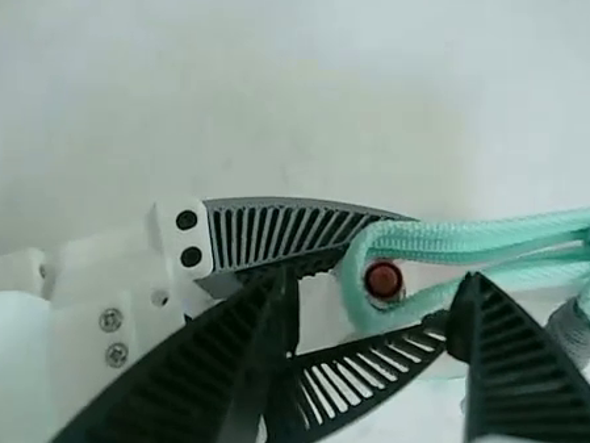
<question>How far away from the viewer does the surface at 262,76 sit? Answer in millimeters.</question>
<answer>395 mm.</answer>
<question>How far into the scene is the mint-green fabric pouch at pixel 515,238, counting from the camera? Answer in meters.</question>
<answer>0.163 m.</answer>
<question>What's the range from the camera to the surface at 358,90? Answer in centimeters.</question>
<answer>39.5 cm.</answer>
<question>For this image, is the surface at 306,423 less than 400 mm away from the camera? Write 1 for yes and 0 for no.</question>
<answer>1</answer>
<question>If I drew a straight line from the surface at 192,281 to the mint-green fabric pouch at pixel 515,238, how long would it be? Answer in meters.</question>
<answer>0.091 m.</answer>
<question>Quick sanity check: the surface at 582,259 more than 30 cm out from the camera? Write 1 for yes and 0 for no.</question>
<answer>0</answer>
